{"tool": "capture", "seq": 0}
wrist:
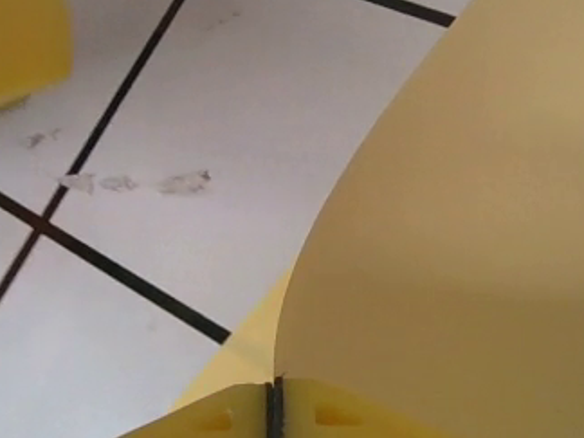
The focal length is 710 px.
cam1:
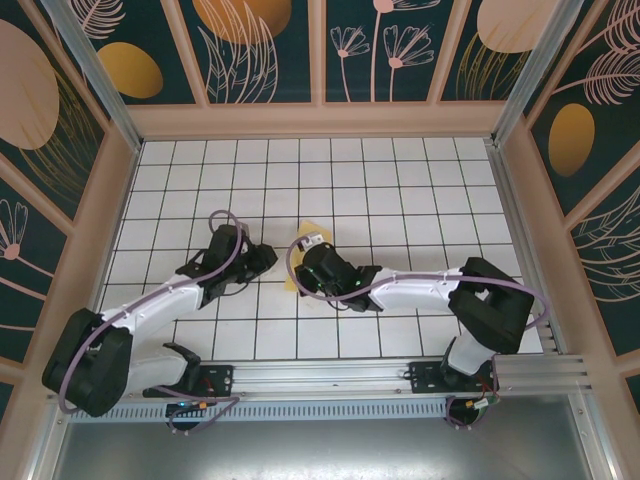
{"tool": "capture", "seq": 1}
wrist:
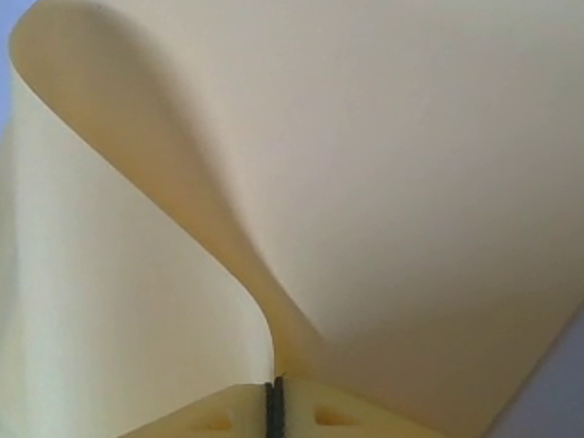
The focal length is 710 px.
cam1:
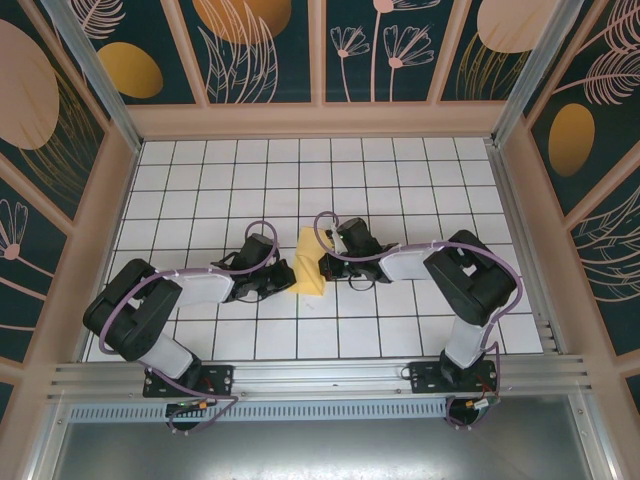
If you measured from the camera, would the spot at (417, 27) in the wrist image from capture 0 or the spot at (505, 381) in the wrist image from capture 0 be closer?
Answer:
The nearer one is the spot at (505, 381) in the wrist image from capture 0.
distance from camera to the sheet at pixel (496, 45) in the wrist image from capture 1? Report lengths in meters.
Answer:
Somewhere near 0.084 m.
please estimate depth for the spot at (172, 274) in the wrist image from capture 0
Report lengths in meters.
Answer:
It's roughly 0.189 m from the lens.
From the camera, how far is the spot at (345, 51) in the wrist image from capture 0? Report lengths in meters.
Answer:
Approximately 0.193 m.
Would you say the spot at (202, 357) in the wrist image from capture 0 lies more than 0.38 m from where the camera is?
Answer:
No
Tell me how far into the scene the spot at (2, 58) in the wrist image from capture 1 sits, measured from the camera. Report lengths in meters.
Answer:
It's roughly 0.128 m from the lens.
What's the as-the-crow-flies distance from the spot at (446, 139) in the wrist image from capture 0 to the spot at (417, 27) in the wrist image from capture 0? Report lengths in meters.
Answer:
I'd say 0.034 m.
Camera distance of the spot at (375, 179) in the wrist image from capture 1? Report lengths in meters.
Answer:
Close to 0.092 m.
